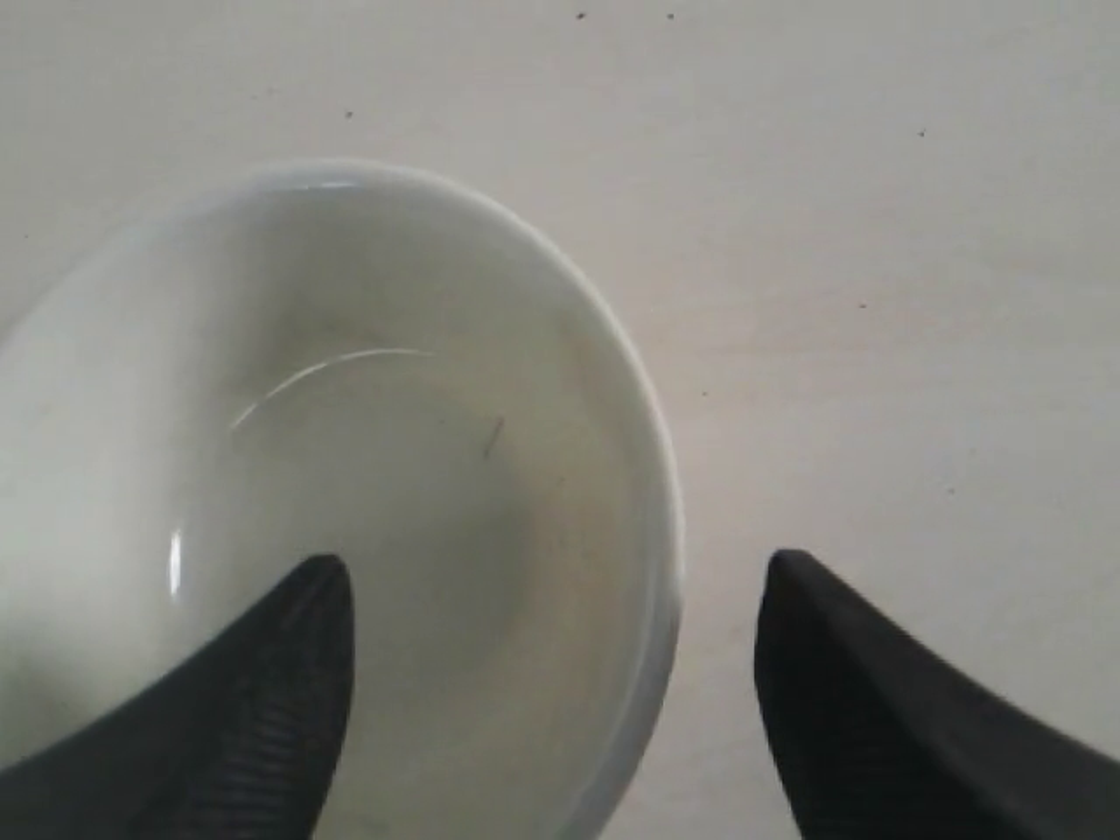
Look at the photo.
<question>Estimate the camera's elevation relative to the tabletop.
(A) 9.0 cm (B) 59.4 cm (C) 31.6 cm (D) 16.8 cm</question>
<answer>D</answer>
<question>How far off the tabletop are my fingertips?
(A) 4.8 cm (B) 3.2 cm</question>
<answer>A</answer>
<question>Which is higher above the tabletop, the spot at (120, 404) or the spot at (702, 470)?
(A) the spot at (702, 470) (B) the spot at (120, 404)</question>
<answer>B</answer>
